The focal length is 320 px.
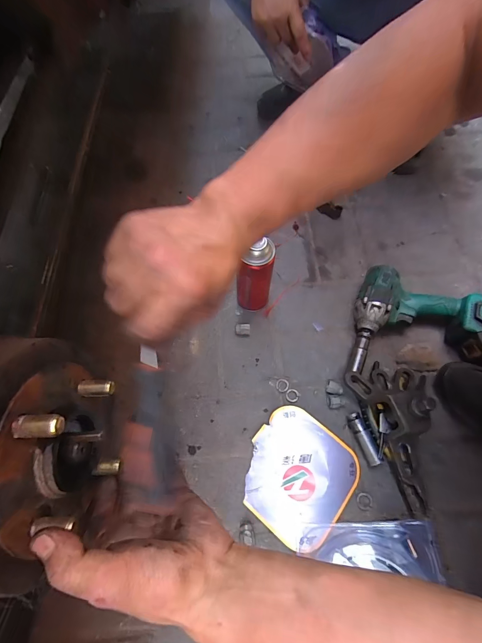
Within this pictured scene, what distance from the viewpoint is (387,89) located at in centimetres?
22.5

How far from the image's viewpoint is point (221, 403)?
20.87 inches

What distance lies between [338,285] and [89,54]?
2.133 feet

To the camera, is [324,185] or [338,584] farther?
[324,185]

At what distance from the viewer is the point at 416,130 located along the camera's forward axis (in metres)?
0.243

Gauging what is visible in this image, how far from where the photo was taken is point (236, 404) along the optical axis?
53.0 centimetres

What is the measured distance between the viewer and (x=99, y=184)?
2.115 feet

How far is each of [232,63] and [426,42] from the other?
2.935 ft

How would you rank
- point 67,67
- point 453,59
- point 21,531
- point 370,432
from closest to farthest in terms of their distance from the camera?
point 21,531 < point 453,59 < point 370,432 < point 67,67

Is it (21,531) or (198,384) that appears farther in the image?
(198,384)

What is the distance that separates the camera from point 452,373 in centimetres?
51.1

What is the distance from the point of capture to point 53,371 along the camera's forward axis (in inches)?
9.08

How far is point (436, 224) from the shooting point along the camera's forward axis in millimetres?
670

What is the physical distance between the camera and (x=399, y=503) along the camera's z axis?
458 mm

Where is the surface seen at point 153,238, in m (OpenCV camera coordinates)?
(-0.059, -0.056, 0.219)

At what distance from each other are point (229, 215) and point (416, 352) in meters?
0.456

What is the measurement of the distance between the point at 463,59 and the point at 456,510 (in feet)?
1.727

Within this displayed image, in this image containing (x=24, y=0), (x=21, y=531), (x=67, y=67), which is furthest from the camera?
(x=67, y=67)

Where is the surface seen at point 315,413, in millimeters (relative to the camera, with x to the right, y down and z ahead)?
(122, 150, 519)

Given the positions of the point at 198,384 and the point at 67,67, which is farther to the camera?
the point at 67,67

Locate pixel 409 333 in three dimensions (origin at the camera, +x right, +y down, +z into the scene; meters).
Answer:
(0.299, 0.023, 0.566)

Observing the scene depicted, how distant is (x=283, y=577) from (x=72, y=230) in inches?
25.47

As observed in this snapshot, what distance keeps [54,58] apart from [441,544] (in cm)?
106.3
